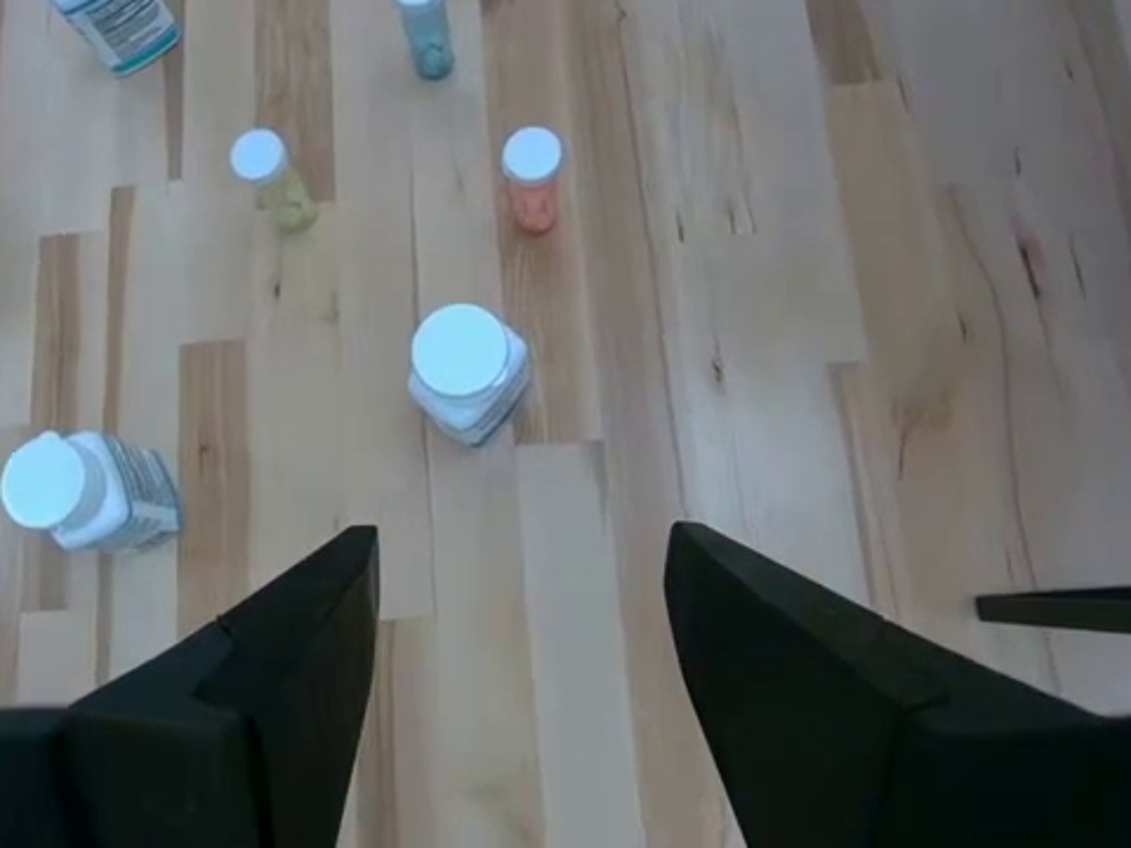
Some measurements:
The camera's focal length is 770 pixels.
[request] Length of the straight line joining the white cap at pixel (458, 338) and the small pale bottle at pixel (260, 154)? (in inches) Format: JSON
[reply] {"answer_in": 5.7}
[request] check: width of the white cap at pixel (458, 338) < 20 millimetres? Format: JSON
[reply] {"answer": false}
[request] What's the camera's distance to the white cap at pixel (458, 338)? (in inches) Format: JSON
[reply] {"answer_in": 12.2}
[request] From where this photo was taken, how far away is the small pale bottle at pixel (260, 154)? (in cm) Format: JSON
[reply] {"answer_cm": 36.4}
